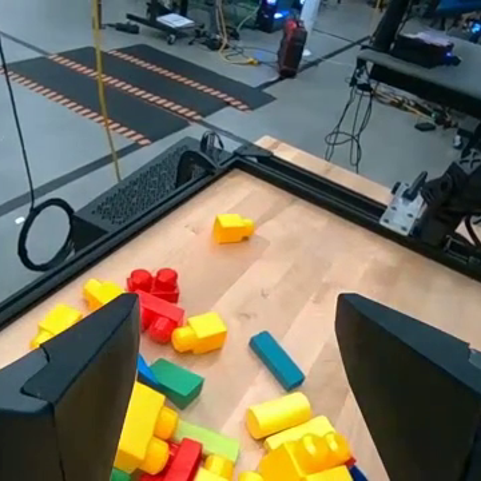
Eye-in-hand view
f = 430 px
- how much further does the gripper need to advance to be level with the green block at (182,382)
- 0.27 m
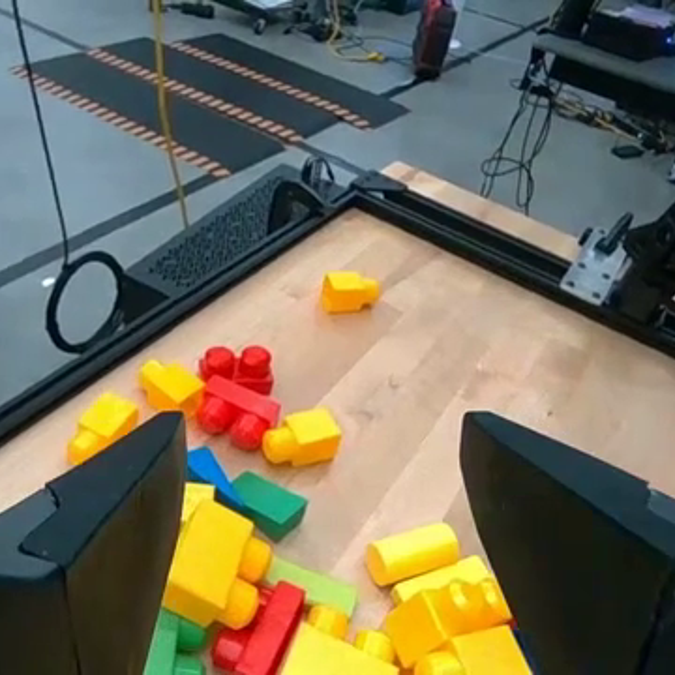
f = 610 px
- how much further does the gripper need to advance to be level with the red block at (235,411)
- 0.35 m
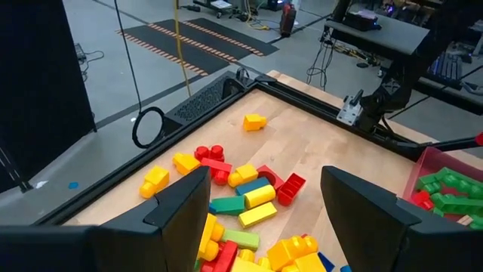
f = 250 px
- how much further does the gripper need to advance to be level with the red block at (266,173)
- 0.37 m
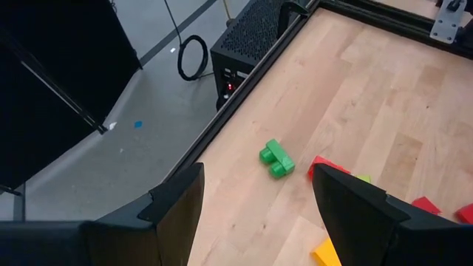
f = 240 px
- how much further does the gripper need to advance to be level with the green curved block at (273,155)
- 0.29 m
